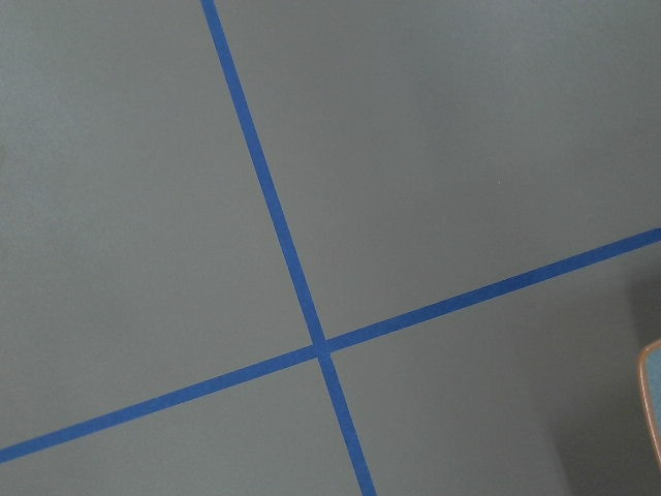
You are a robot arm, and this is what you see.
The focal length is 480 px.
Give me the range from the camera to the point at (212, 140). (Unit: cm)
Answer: 37.5 centimetres
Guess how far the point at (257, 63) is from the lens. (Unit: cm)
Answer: 37.8 centimetres
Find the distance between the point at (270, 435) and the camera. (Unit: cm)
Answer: 35.9 centimetres
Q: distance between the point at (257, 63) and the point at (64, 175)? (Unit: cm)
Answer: 17.6 centimetres
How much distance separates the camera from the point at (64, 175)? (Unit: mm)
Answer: 378 millimetres
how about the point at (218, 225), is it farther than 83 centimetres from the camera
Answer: no
